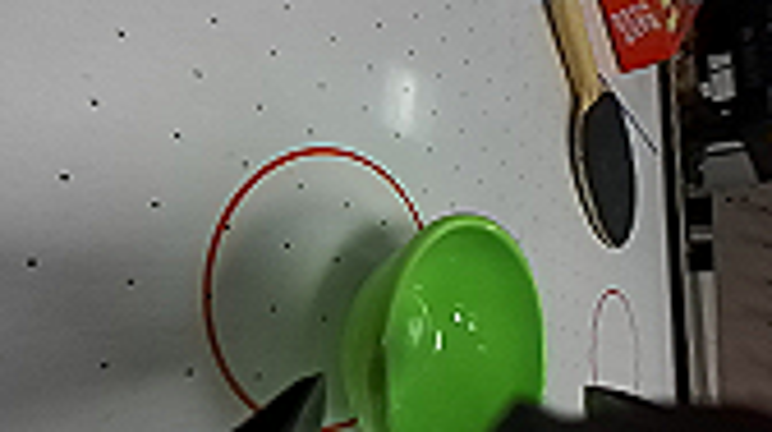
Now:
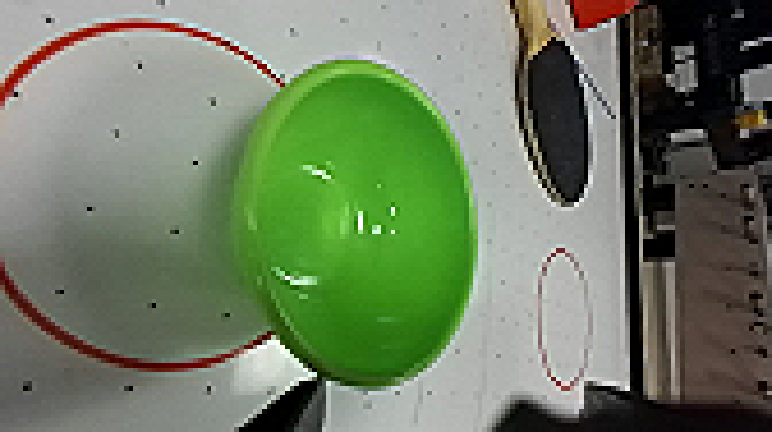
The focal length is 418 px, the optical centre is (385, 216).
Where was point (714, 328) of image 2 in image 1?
[755, 346]
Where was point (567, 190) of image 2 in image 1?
[616, 235]
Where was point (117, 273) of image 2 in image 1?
[290, 359]
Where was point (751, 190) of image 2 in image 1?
out of view
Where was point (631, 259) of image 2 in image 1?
[676, 291]
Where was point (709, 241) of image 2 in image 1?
[749, 256]
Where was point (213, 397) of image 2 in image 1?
out of view
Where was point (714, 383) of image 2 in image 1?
[756, 403]
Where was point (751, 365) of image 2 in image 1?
out of view
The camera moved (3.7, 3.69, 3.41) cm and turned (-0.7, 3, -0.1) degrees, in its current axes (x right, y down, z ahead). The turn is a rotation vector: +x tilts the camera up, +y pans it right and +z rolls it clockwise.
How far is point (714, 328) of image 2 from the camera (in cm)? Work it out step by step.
Same point in image 1: (755, 346)
Lens distortion: small
Corrected for the turn = (755, 346) rotated by (0.7, -3, 0.1) degrees = (716, 336)
Disparity in y = 336 - 328 = 8 px, too small to triangulate
Estimated depth ≈ 146.2 cm
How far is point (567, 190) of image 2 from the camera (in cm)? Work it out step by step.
Same point in image 1: (616, 235)
Lens distortion: small
Corrected for the turn = (616, 235) rotated by (0.7, -3, 0.1) degrees = (588, 230)
Disparity in y = 230 - 190 = 40 px
Pixels from centre = 230 - 216 = 14 px
Depth = (focal length · move down - pixels from centre · move ahead) / disparity = (418 · 3.69 - 14 · 3.41) / 40 = (1542.42 - 47.74) / 40 = 1494.68 / 40 = 37.4 cm
